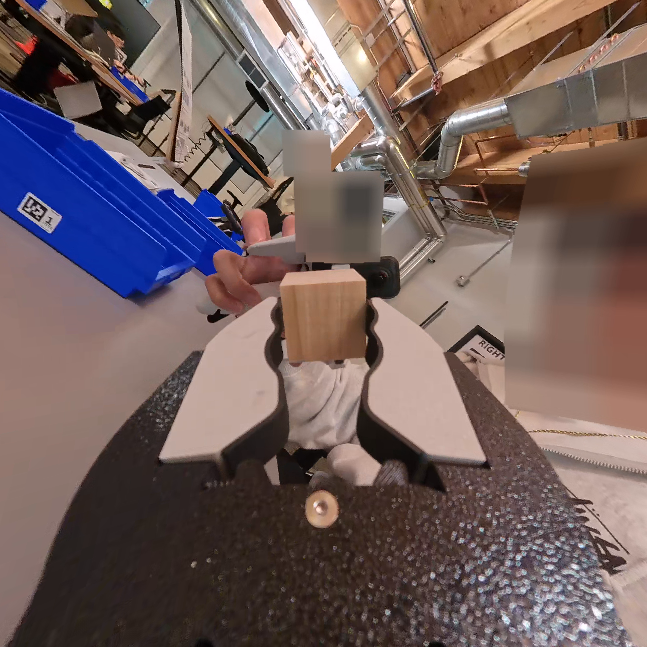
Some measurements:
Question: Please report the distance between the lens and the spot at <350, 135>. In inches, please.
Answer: 144.0

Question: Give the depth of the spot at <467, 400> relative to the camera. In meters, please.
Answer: 0.074

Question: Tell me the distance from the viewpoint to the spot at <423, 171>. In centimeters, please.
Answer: 340.4

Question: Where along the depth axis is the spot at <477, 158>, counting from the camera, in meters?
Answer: 3.487

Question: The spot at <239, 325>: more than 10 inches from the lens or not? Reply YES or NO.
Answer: NO.

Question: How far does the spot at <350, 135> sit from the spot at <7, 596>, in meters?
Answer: 4.448

